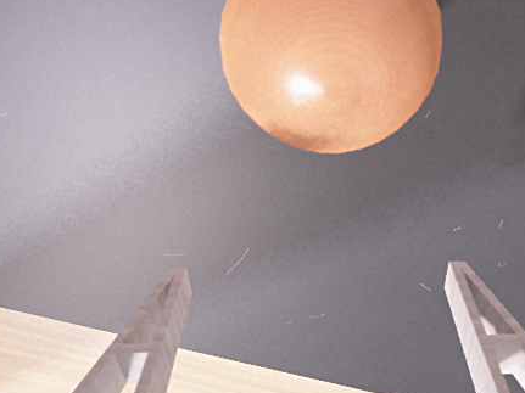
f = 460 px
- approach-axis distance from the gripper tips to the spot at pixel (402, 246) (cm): 3.4
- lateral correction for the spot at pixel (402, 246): right
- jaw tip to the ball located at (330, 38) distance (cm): 6.2
